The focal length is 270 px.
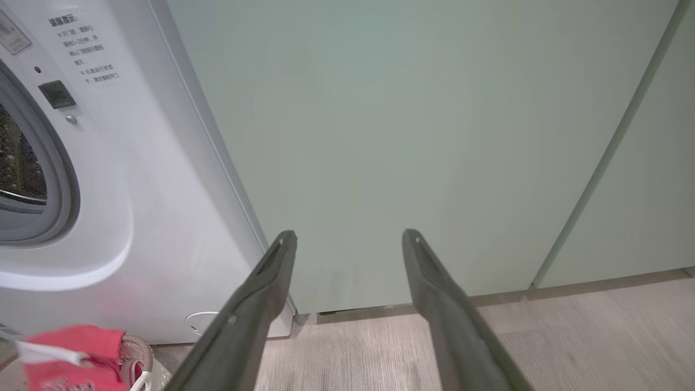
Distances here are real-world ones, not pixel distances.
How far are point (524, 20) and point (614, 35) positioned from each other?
9.2cm

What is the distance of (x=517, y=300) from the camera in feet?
1.881

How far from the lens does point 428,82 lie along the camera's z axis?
240mm

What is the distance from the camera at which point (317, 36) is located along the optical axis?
0.210 m

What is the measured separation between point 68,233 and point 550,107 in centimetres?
60.7

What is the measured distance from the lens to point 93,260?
37.4 cm

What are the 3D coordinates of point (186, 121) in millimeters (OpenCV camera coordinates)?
(-152, -90, 245)

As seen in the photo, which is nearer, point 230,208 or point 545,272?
point 230,208

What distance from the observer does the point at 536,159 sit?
302mm

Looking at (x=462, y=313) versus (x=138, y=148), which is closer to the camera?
(x=462, y=313)

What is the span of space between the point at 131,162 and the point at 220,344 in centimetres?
28.1

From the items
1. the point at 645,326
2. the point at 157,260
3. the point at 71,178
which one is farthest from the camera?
the point at 645,326

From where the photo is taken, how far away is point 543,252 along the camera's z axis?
420 millimetres

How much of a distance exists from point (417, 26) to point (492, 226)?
0.893 ft

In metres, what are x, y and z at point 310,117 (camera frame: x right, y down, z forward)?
(-0.036, -0.096, 0.253)

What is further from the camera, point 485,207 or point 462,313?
point 485,207

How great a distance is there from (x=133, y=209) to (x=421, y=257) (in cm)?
33.9

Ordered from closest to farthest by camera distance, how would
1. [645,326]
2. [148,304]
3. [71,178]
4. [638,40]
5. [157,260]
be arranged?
1. [638,40]
2. [71,178]
3. [157,260]
4. [148,304]
5. [645,326]

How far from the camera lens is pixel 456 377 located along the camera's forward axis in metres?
0.060

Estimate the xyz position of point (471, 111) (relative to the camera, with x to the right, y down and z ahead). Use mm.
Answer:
(120, -105, 259)

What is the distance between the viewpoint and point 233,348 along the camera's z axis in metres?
0.061

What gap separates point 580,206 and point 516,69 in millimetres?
238

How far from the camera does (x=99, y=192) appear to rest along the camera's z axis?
30.1 cm
